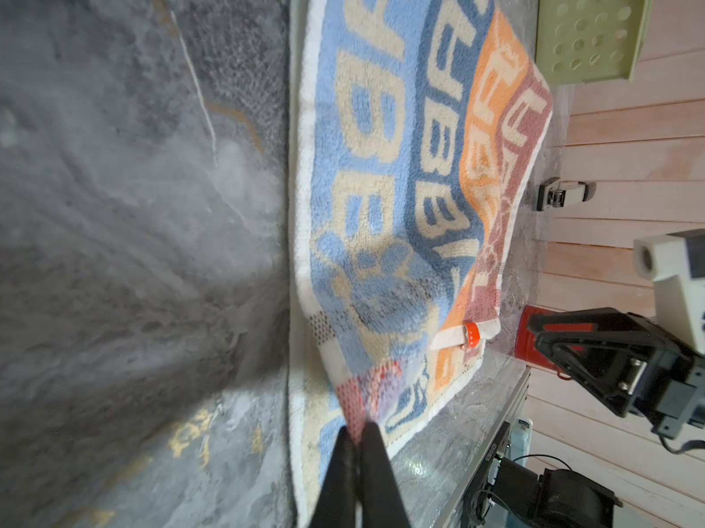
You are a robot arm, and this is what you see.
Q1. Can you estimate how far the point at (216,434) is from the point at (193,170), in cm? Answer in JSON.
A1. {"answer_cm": 7.9}

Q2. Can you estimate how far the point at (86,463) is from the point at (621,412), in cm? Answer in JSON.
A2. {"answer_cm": 34.0}

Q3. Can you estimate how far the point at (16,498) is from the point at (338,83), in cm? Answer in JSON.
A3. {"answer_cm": 13.7}

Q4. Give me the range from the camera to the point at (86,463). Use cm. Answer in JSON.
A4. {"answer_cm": 7.4}

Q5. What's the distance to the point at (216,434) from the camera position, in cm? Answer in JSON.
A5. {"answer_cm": 9.9}

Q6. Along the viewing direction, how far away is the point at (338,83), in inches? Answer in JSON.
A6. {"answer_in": 4.3}

